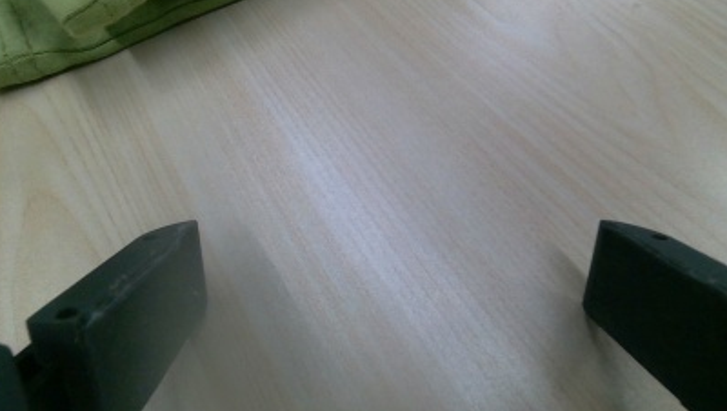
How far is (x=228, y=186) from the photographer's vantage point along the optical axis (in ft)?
0.365

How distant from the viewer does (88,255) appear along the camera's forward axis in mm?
101

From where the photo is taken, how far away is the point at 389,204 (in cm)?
10.9

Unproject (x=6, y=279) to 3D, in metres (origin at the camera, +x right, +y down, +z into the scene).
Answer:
(-0.091, 0.019, 0.098)

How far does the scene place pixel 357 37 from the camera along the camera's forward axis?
0.140 metres

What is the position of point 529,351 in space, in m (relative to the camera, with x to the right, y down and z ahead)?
(0.039, 0.034, 0.092)

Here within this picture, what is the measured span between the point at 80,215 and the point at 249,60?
7.1cm

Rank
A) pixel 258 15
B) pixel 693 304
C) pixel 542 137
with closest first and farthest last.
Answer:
pixel 693 304 → pixel 542 137 → pixel 258 15

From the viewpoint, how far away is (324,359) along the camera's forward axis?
0.297 feet

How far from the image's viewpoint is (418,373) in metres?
0.089

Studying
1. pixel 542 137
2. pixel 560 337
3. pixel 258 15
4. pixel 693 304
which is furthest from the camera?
pixel 258 15

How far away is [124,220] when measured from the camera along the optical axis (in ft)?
0.348

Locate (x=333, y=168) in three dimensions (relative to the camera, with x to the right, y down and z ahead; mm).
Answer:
(-9, -11, 114)

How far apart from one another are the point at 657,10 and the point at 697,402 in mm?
145

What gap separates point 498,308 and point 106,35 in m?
0.151

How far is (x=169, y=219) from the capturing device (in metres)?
0.106

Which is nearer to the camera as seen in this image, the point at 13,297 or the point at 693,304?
the point at 693,304

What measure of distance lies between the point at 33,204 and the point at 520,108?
146mm

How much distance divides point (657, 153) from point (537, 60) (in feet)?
0.155

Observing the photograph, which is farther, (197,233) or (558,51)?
(558,51)

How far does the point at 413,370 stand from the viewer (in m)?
0.089

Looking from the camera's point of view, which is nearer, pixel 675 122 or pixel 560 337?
pixel 560 337

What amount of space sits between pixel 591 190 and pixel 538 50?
56mm
